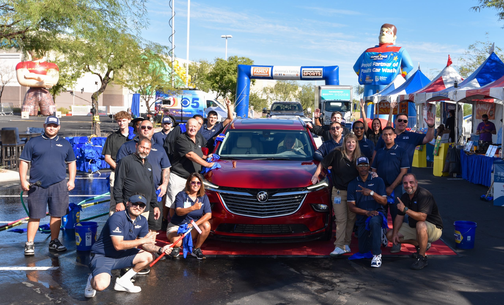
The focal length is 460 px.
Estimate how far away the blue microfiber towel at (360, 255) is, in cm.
594.5
